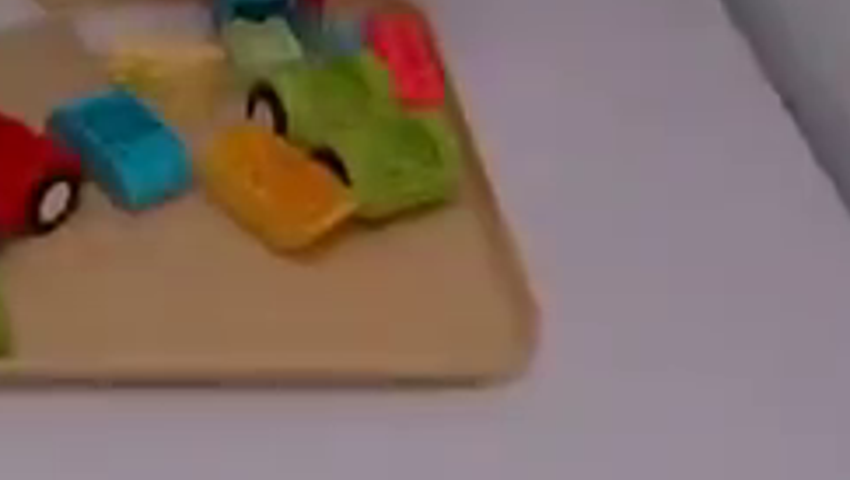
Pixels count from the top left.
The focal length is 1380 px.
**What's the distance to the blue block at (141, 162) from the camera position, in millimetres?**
552 millimetres

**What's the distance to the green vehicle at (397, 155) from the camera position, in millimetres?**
567 millimetres

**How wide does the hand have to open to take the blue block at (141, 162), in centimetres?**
3.6 centimetres

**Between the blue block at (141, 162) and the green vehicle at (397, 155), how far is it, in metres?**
0.105 metres

